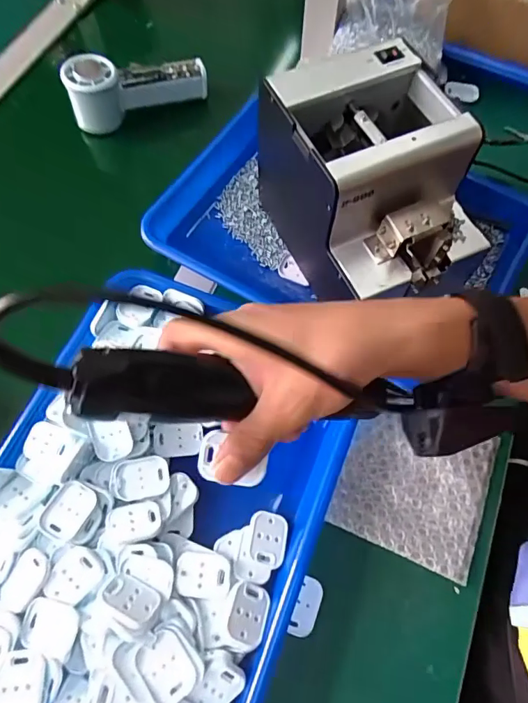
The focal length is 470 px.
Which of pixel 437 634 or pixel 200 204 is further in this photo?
pixel 200 204

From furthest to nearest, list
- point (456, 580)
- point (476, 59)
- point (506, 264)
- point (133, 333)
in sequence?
point (476, 59), point (506, 264), point (133, 333), point (456, 580)

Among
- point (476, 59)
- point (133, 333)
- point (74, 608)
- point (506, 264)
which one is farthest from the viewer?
point (476, 59)

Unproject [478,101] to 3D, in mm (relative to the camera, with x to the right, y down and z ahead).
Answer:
(263, -307, 581)

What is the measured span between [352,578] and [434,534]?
2.92 inches

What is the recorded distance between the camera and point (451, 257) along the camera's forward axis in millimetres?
375

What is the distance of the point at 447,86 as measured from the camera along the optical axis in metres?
0.574

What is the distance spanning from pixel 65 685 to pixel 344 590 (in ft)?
0.660

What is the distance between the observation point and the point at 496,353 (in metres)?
0.256

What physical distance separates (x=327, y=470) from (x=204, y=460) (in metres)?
0.132

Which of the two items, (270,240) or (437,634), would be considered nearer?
(437,634)

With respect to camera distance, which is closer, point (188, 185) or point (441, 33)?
point (188, 185)

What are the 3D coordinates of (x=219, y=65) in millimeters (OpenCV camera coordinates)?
(-92, -592, 981)

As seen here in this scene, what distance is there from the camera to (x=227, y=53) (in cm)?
93.9

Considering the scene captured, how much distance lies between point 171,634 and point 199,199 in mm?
382

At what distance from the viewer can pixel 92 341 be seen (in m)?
0.405

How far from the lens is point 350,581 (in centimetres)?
36.0

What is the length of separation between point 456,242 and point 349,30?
303 millimetres

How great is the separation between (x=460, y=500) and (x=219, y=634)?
0.695 feet

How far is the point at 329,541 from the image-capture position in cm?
36.9

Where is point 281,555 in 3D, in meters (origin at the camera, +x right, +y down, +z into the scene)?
(0.013, 0.154, 0.356)

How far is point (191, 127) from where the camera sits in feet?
1.954

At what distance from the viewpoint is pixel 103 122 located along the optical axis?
511 millimetres
